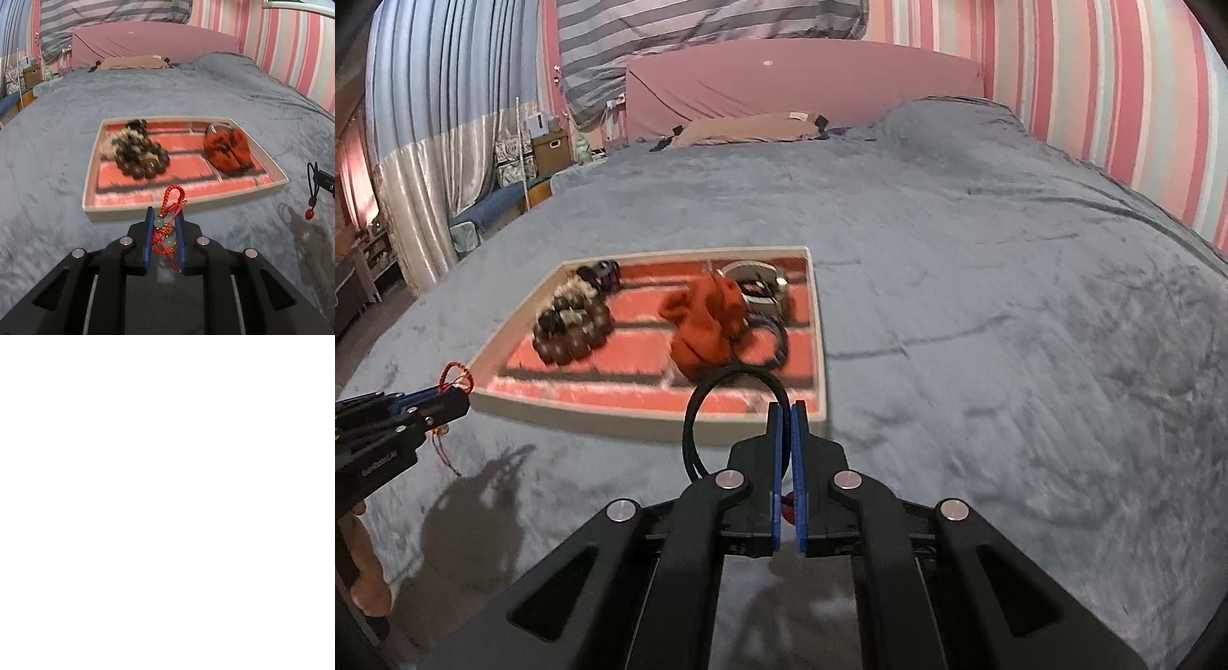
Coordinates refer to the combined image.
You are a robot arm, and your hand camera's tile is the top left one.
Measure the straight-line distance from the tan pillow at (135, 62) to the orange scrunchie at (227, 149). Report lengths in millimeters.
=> Estimated: 1480 mm.
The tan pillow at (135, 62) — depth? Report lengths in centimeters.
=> Close to 127.6 cm.
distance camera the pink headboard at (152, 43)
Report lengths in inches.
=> Roughly 51.9 in from the viewpoint.
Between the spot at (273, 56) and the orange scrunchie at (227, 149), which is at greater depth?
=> That's the spot at (273, 56).
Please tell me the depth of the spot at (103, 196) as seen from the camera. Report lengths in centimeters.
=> That's 21.7 cm.
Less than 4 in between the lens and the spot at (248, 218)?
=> No.
